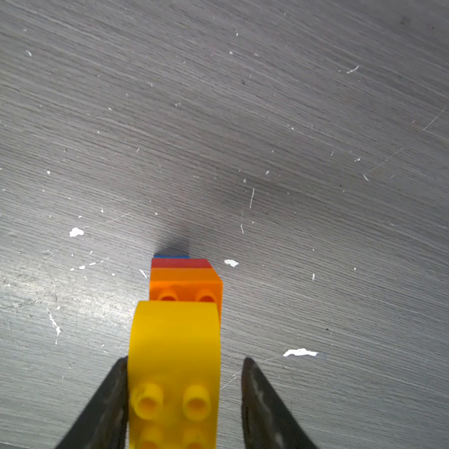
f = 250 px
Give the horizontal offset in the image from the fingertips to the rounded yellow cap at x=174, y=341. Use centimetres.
0.6 cm left
